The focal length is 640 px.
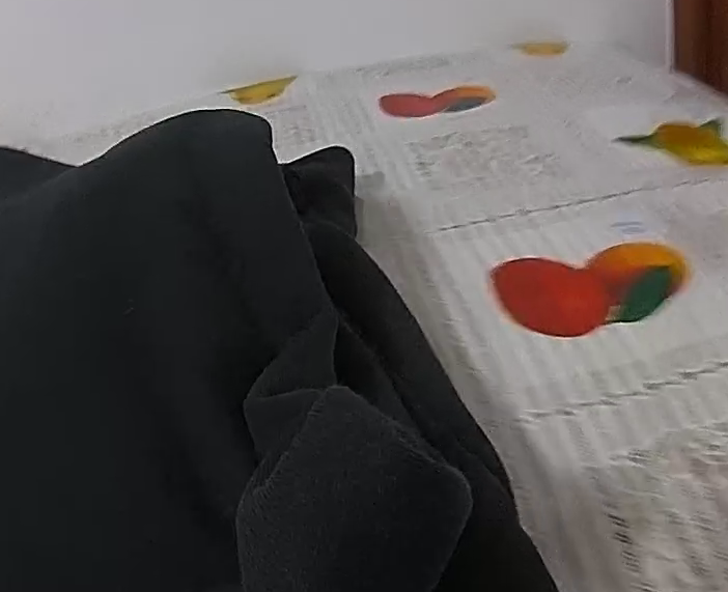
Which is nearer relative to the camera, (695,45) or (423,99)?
(423,99)

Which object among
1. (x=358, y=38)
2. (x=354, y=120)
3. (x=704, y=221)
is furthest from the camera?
(x=358, y=38)

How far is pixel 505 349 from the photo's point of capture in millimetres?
219

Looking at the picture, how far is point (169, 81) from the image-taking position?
0.526 metres

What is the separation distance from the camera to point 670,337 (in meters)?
0.212

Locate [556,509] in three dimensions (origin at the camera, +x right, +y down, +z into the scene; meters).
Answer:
(0.054, 0.057, 0.163)

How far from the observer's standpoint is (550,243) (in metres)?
0.270

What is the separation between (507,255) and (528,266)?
1.2cm

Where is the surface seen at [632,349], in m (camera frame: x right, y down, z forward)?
(0.094, 0.017, 0.210)

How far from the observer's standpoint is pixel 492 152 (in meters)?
0.354

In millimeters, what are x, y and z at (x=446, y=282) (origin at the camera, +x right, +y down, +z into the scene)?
(33, -6, 255)

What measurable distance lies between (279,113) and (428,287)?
0.263 m

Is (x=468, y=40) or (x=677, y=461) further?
(x=468, y=40)

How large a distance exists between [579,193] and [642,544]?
19.7 cm

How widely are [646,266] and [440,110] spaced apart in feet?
0.708

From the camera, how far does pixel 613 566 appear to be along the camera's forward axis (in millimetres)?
146

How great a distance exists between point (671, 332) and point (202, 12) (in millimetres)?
457

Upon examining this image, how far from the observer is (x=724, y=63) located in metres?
0.534

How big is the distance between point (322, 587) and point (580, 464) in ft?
0.401

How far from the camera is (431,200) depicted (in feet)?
1.031

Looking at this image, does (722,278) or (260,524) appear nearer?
(260,524)

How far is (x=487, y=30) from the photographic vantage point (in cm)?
54.8

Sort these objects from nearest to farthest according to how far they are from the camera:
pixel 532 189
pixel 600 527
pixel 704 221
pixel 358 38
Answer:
pixel 600 527 → pixel 704 221 → pixel 532 189 → pixel 358 38
